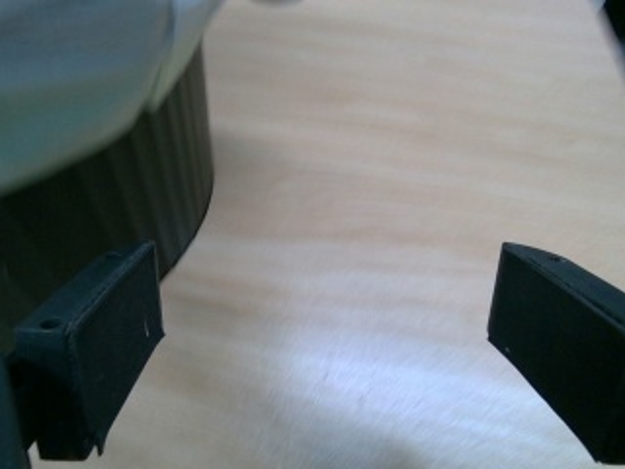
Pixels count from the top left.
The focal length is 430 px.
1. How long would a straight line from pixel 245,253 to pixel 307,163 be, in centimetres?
6.2
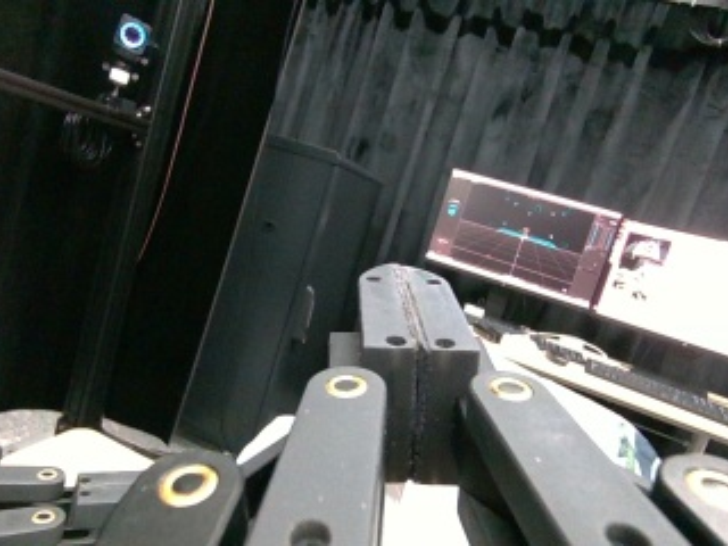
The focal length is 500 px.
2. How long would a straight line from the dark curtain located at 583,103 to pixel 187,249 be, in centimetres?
155.4
